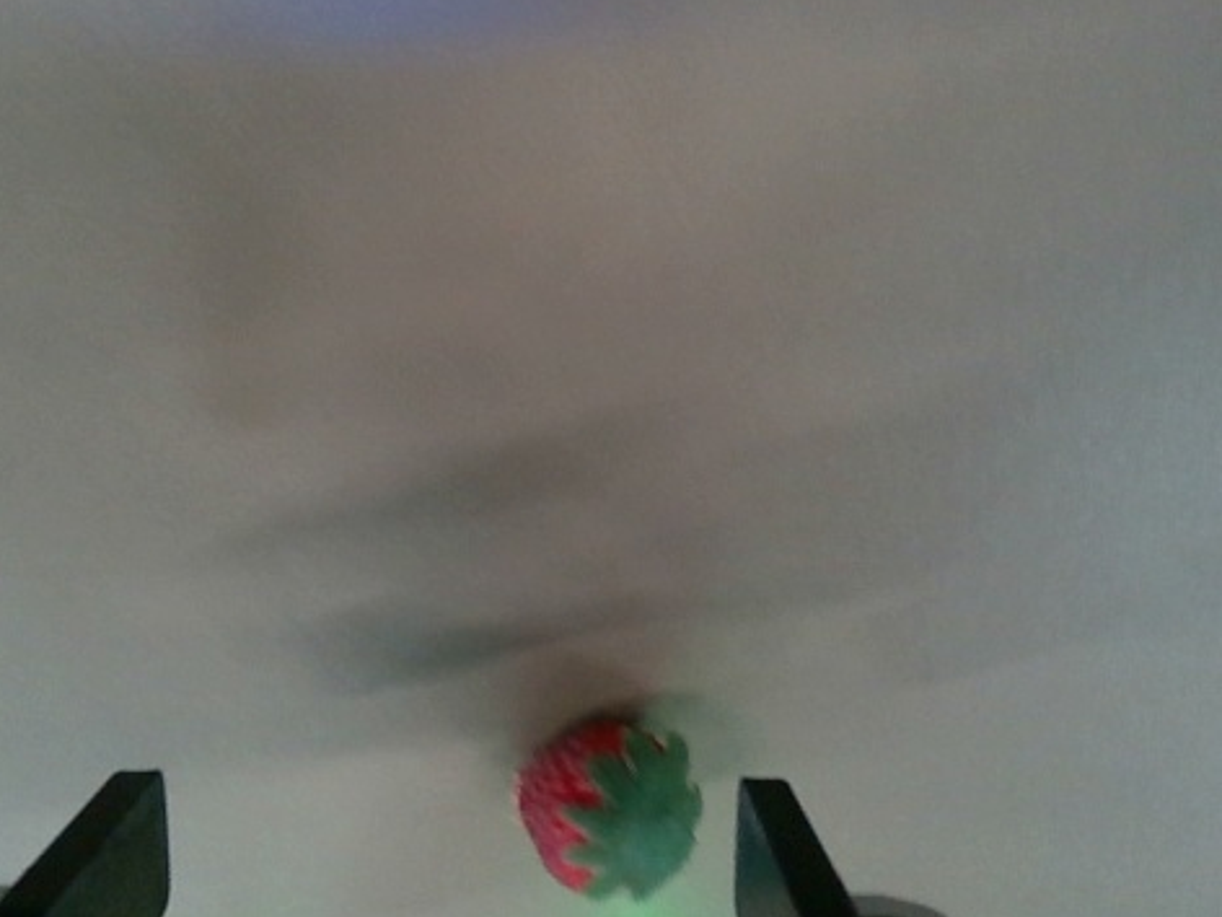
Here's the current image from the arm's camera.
The strawberry is roughly 3.0 centimetres across.
